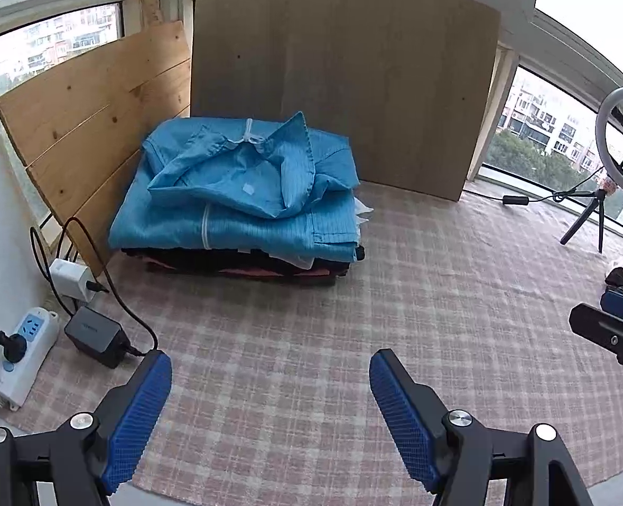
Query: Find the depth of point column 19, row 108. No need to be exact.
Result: 0.21 m.
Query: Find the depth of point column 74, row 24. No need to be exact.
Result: 0.31 m.
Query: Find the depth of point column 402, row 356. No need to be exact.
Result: 0.35 m.
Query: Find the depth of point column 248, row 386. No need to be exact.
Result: 0.30 m.
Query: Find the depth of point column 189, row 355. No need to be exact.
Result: 0.31 m.
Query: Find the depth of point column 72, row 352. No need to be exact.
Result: 0.28 m.
